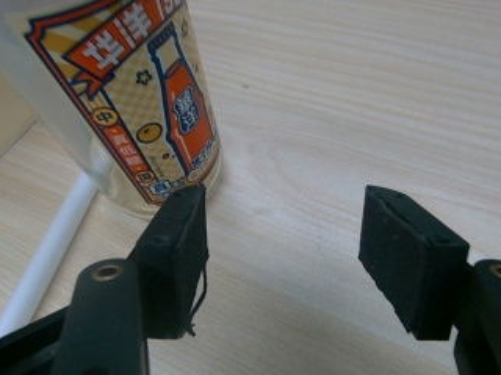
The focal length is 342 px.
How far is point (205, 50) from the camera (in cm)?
23.6
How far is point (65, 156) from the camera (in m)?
0.197
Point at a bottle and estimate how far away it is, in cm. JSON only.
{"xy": [135, 94], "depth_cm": 10.7}
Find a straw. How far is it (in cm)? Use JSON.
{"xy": [54, 241], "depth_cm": 16.1}
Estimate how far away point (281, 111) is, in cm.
20.2
